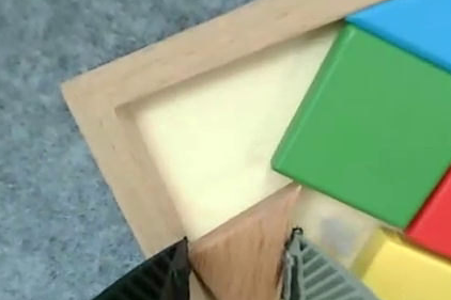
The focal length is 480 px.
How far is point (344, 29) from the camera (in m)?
0.103
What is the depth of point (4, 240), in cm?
13.5
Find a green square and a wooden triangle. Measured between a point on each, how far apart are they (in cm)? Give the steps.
Green square: pixel (382, 123), depth: about 10.7 cm
Wooden triangle: pixel (236, 258), depth: about 12.2 cm
Offset in the image plane: about 4.5 cm
Depth offset = 12.2 - 10.7 = 1.5 cm
Distance = sqrt(offset in the image plane^2 + depth offset^2) = sqrt(4.5^2 + 1.5^2) = 4.7 cm
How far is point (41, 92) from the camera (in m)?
0.118
